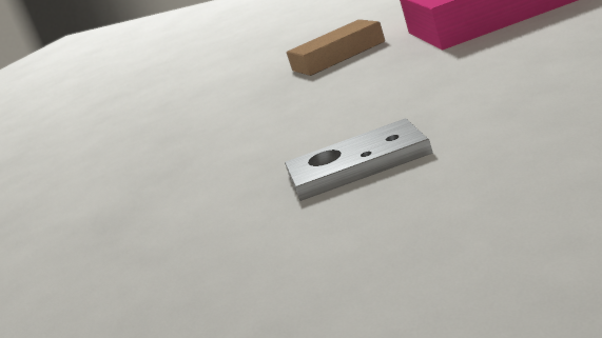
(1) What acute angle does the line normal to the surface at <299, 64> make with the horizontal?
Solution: 0°
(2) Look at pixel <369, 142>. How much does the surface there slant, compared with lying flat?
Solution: 0°
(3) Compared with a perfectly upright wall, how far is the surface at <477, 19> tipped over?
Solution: 0°
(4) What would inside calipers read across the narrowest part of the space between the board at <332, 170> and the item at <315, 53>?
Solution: 16.6cm
